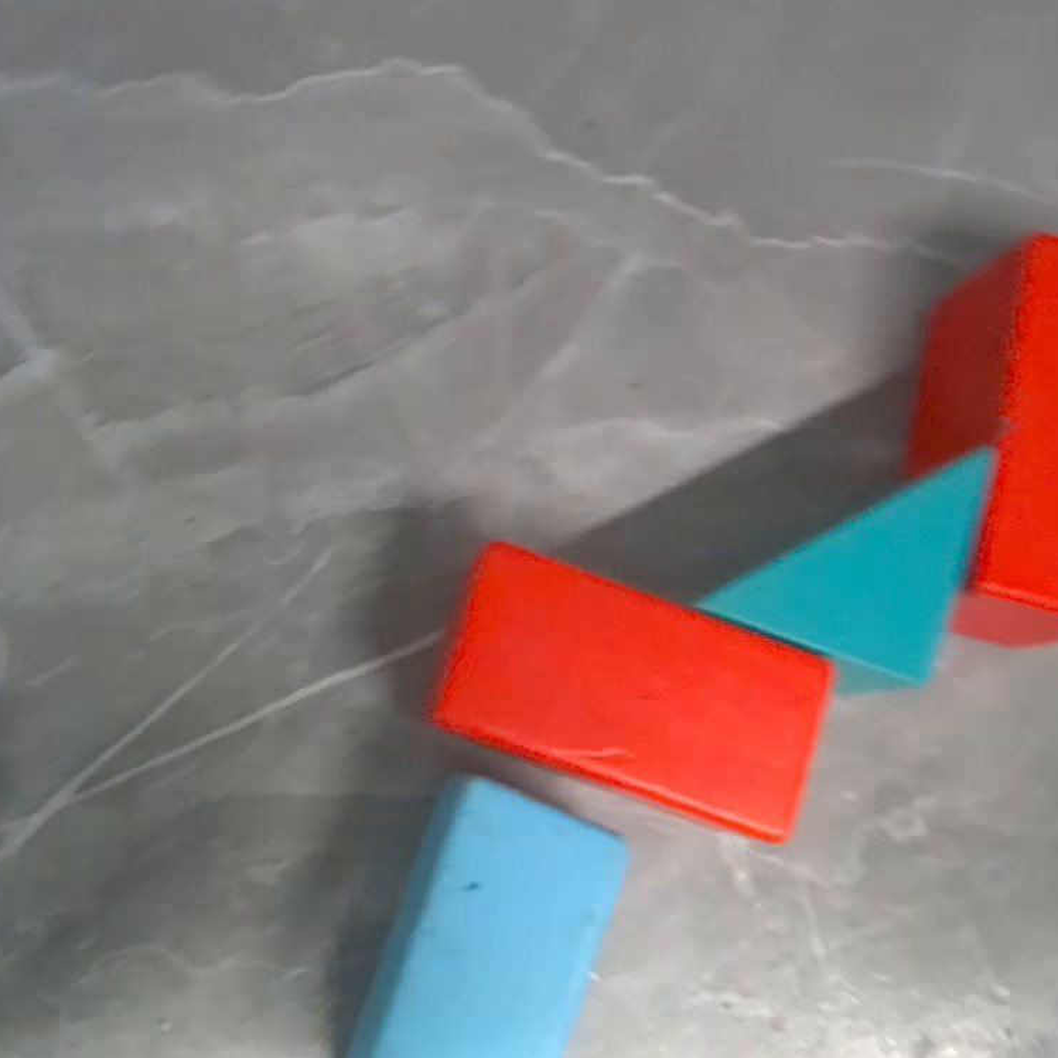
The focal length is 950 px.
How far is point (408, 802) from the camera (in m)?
0.18
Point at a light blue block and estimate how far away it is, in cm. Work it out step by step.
Position in the image: (483, 982)
Edges: (382, 959), (573, 1024)
Apparent size = sqrt((573 - 382)^2 + (1024 - 959)^2) = 202 px
Actual size ≈ 3.1 cm
Distance = focal length * actual size / apparent size = 950 * 3.1 / 202 = 14.6 cm
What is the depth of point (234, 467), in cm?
18.4
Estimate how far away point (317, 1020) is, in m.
0.17
